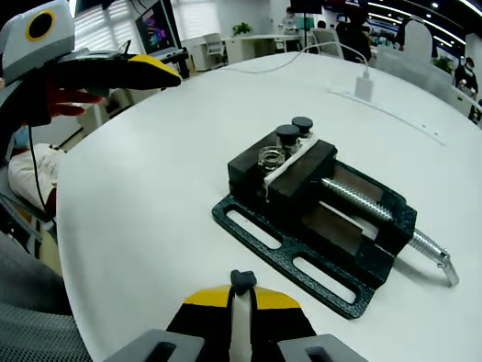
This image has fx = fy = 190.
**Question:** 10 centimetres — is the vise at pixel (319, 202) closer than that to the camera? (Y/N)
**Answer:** N

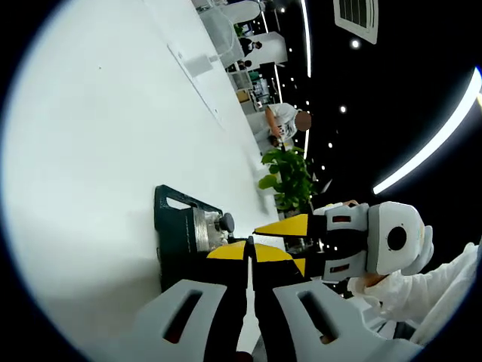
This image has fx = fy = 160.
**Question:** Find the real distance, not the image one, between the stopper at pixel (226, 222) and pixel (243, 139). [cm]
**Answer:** I'd say 67.4 centimetres.

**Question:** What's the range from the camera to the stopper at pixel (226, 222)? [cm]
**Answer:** Somewhere near 13.8 centimetres.

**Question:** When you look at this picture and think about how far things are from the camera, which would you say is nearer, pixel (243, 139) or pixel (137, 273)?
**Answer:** It looks like pixel (137, 273) is nearer.

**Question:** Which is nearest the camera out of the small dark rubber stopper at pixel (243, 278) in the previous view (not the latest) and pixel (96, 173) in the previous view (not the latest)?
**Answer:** I'd say the small dark rubber stopper at pixel (243, 278) in the previous view (not the latest).

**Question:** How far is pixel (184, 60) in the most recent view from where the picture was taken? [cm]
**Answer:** It's roughly 25.8 centimetres from the lens.

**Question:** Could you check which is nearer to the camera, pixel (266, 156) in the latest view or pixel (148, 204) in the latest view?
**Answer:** That's pixel (148, 204) in the latest view.

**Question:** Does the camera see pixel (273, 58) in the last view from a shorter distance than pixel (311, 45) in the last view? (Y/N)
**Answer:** N

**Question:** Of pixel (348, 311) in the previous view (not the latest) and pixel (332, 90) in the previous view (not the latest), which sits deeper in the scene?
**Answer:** It's pixel (332, 90) in the previous view (not the latest).

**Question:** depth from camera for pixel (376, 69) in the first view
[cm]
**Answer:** Approximately 66.2 centimetres.

